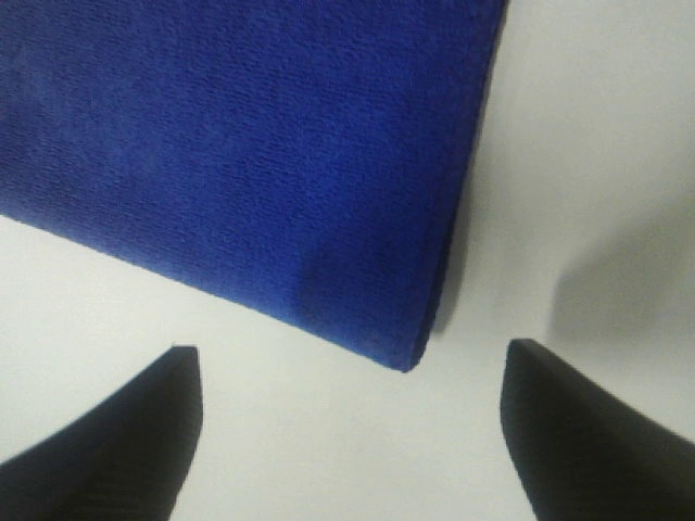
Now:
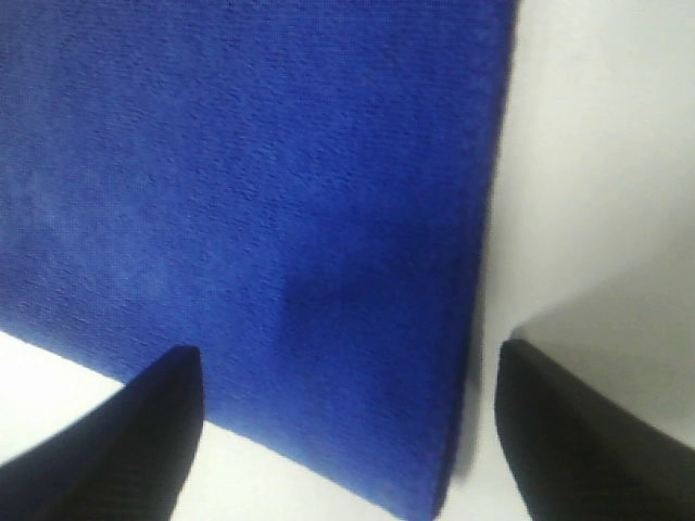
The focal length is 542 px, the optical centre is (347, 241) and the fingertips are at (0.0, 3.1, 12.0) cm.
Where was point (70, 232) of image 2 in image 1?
[61, 109]
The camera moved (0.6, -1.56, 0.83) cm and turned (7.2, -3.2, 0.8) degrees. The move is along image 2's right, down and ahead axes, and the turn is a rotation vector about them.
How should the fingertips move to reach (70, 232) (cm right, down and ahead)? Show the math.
Same point in image 1: (61, 109)
Lens distortion: small
Corrected for the turn = (61, 109) rotated by (-7.2, 3.2, -0.8) degrees = (103, 185)
Disparity in y = 185 - 232 = -47 px
Pixels from centre = 185 - 241 = -56 px
Depth = (focal length × move down - pixels from centre × move ahead) / disparity = (542 × (-1.56) - (-56) × 0.83) / (-47) = (-845.52 - (-46.48)) / (-47) = -799.04 / (-47) = 17.0 cm
Right of the camera = (x - centre x) × depth / focal length = (70 - 347) × 17.0 / 542 = -8.7 cm
Down from the camera = (y - centre y) × depth / focal length = (232 - 241) × 17.0 / 542 = -0.3 cm
Offset = (right, down, depth) - fingertips = (-8.7, -0.3, 17.0) - (0.0, 3.1, 12.0) = (-8.7, -3.4, 5.0) cm
Between the fingers? no
